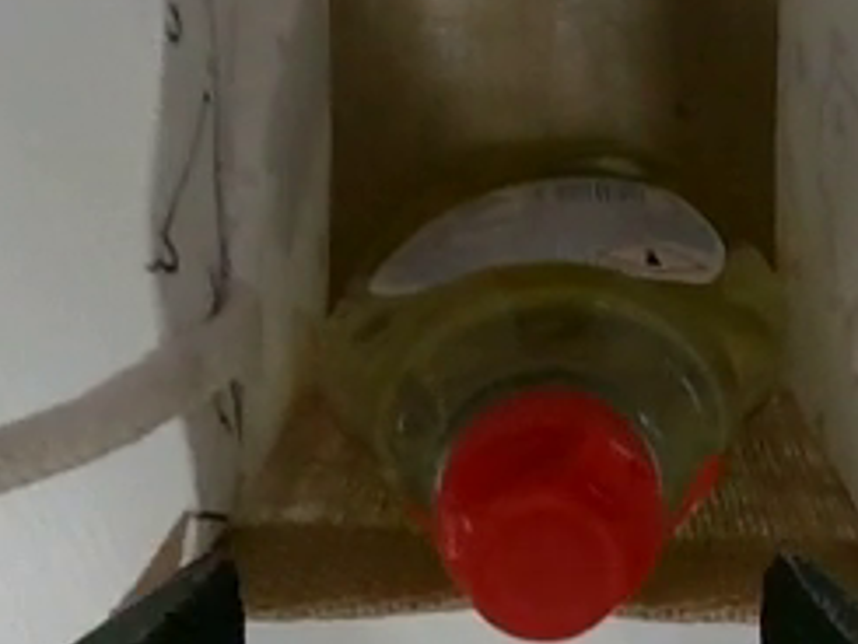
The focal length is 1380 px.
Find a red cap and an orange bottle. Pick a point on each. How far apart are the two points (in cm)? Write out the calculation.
Red cap: pixel (548, 495), depth ≈ 17.7 cm
Orange bottle: pixel (555, 355), depth ≈ 21.1 cm
Gap in the image plane ≈ 1.9 cm
Depth gap = 21.1 - 17.7 = 3.4 cm
Distance = √(gap in the image plane² + depth gap²) = √(1.9² + 3.4²) = 3.9 cm
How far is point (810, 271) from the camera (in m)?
0.30
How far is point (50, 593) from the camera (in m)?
0.40
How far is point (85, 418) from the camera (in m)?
0.19
